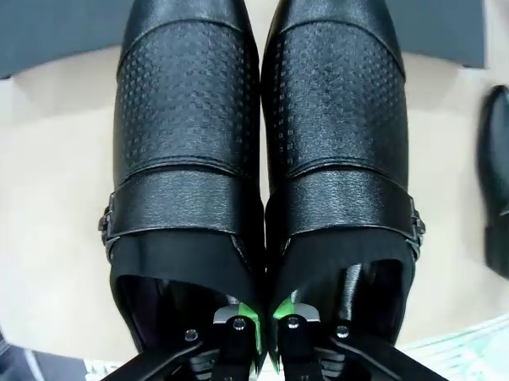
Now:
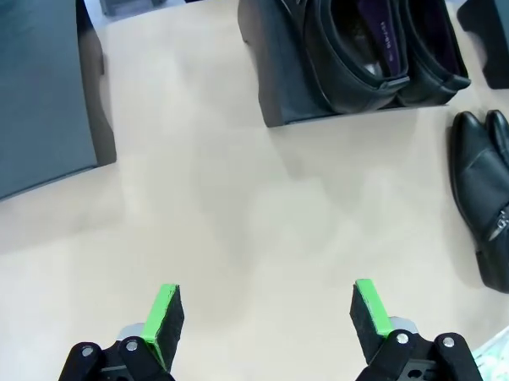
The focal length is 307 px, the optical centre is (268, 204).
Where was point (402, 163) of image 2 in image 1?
[432, 114]
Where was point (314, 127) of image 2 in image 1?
hidden
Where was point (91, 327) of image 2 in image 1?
[87, 205]
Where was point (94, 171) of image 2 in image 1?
hidden
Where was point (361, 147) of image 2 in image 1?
hidden
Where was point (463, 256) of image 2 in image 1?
[472, 227]
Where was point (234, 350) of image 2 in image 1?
hidden
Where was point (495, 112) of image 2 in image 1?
out of view
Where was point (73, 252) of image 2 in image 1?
[87, 127]
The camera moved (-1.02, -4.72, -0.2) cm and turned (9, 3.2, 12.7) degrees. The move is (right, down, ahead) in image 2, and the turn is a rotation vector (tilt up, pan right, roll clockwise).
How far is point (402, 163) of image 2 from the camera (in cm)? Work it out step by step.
Same point in image 1: (432, 114)
Lens distortion: too large to triangulate
Depth by eye ≈ 37.4 cm
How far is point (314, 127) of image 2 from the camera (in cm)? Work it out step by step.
Same point in image 1: hidden, so can't triangulate
Depth by eye ≈ 35.9 cm
